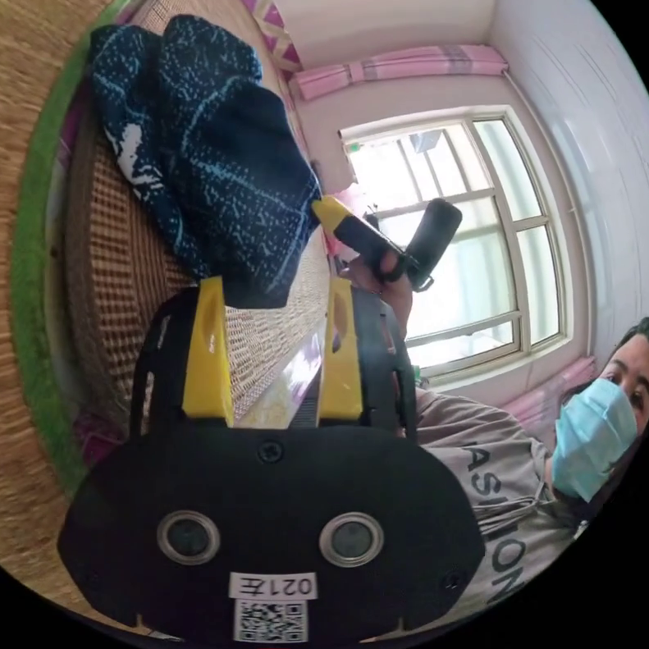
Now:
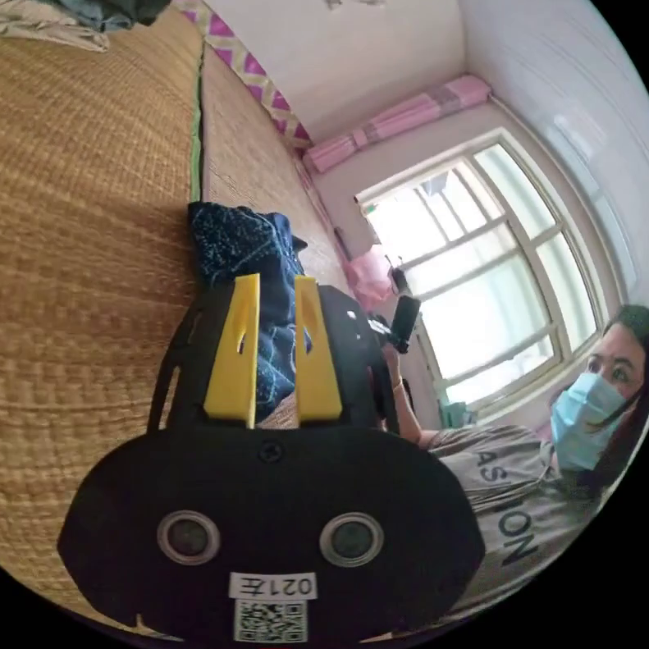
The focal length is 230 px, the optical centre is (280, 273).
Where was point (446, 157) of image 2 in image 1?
[445, 115]
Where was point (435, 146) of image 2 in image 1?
[435, 101]
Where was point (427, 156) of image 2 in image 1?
[425, 108]
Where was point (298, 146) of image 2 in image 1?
[285, 68]
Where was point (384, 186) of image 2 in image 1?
[373, 128]
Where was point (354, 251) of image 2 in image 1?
[329, 187]
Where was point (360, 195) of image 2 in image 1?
[345, 131]
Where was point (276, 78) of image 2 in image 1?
out of view
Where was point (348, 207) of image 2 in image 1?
[330, 140]
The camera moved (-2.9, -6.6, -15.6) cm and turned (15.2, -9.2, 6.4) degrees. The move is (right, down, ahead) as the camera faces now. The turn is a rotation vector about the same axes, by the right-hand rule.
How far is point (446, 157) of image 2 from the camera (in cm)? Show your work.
Match in image 1: (445, 115)
Lens distortion: too large to triangulate
Estimated depth ≈ 167.0 cm
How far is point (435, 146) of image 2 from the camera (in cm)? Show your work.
Match in image 1: (435, 101)
Lens distortion: too large to triangulate
Estimated depth ≈ 167.2 cm
